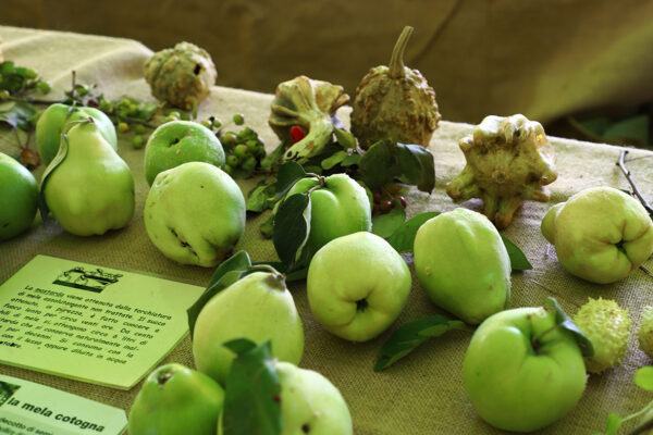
**What is the direct line distance between the green apple located at (522,370) and the spiky green seed pod located at (604,332)?**
~8.8 cm

**More than 14 cm wide: is that true of the pear-shaped quince located at (89,185)?**
no

**What does the green apple located at (522,370) measure across?**
~7.7 cm

**So how far away from us is the green leaf located at (414,337) in this picture?**
~68.4 cm

**Please, the length of the spiky green seed pod located at (604,332)?**
~4.8 cm

**Measure how far the pear-shaped quince located at (89,185) and the green leaf located at (414,337) are from each other.**
~30.8 cm

